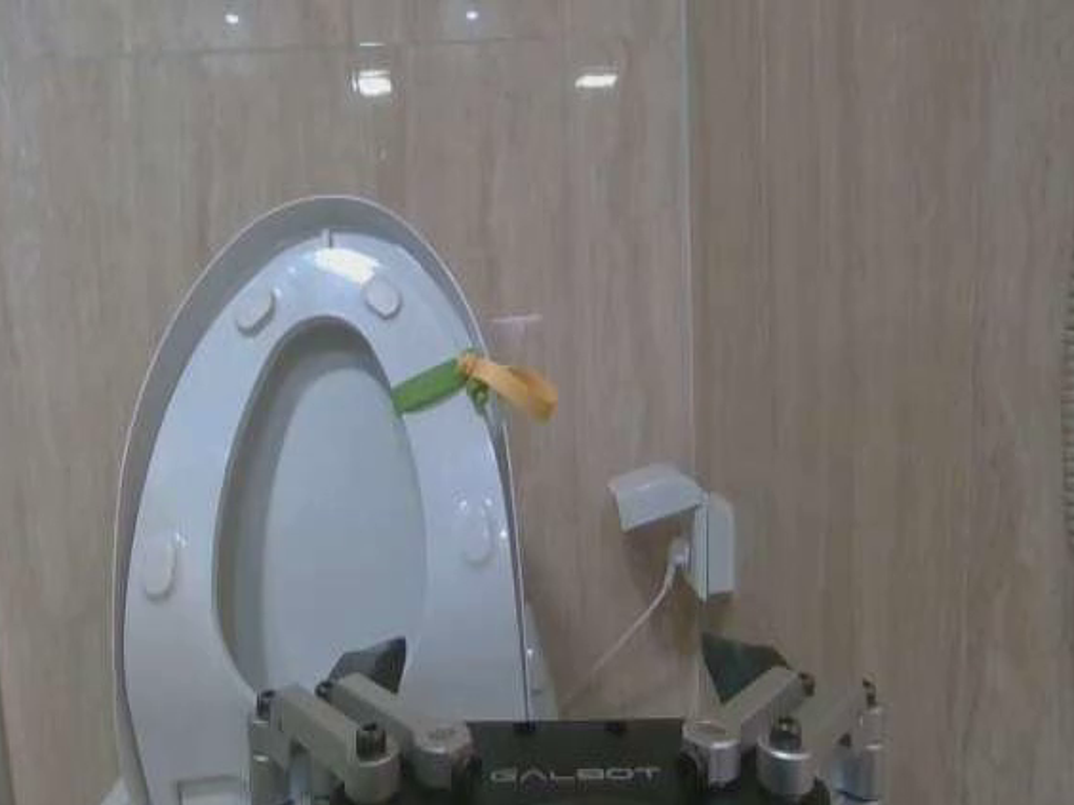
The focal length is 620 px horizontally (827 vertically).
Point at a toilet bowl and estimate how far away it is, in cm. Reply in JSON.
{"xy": [305, 524], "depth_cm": 64.4}
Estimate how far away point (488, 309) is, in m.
0.922
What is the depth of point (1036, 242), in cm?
35.9
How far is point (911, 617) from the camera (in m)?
0.479
